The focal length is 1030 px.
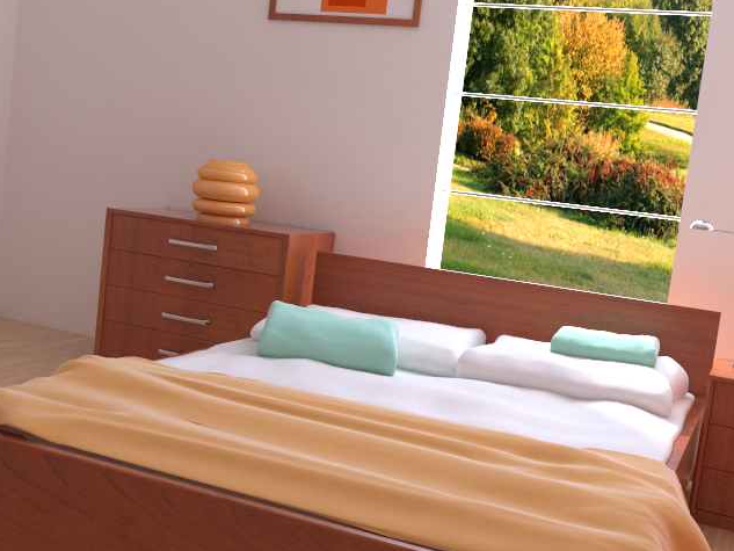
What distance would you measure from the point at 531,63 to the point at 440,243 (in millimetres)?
2105

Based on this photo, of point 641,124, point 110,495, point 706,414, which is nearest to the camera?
point 110,495

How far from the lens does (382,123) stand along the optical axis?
4.00m

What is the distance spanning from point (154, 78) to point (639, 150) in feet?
8.94

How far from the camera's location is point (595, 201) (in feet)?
18.9

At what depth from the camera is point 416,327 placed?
134 inches

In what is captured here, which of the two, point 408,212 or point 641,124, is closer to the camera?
point 408,212

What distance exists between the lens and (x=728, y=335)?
141 inches

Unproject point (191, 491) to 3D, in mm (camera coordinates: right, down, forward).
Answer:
(-311, 383, 1810)

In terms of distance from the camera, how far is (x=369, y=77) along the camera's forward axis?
401cm

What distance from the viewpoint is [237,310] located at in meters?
3.82

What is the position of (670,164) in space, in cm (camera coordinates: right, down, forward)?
(163, -60, 563)

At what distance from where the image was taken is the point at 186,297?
391cm

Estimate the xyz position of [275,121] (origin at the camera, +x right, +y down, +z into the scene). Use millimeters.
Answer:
(-374, -628, 4171)

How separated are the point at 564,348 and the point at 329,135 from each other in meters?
1.42

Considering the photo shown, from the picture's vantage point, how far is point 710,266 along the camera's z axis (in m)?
3.59

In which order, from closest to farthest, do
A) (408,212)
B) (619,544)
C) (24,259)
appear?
(619,544), (408,212), (24,259)

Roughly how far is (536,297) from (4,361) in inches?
79.3

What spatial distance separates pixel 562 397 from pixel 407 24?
5.50 feet

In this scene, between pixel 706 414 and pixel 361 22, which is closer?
pixel 706 414

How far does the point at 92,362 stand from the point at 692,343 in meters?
1.94

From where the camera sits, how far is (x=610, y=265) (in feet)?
18.9

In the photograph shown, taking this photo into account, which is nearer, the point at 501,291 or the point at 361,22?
the point at 501,291
